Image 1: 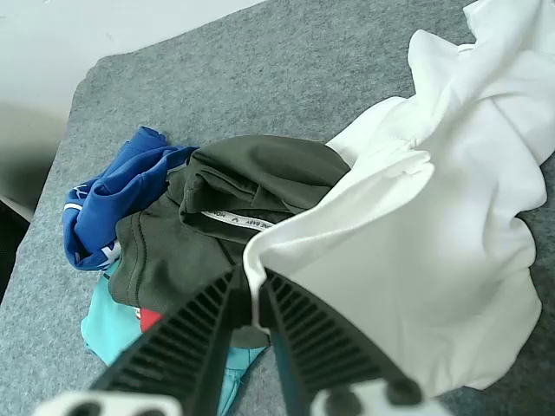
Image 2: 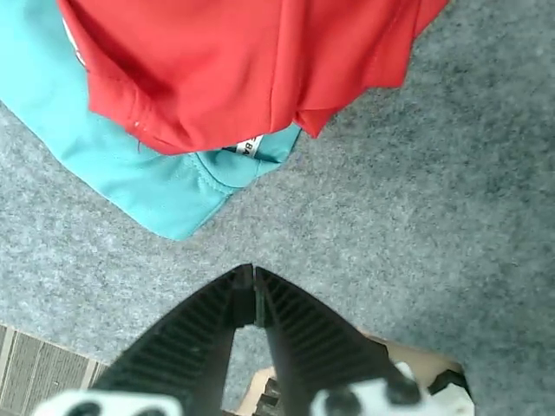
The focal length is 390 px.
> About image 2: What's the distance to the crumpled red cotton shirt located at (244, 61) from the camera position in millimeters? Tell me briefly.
Roughly 134 millimetres from the viewpoint.
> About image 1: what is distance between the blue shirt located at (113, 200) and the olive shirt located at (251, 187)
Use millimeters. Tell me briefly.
Roughly 100 millimetres.
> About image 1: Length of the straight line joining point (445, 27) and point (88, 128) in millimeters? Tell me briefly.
Just about 459 millimetres.
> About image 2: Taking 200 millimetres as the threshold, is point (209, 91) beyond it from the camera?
no
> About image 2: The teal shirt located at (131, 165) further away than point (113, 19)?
yes
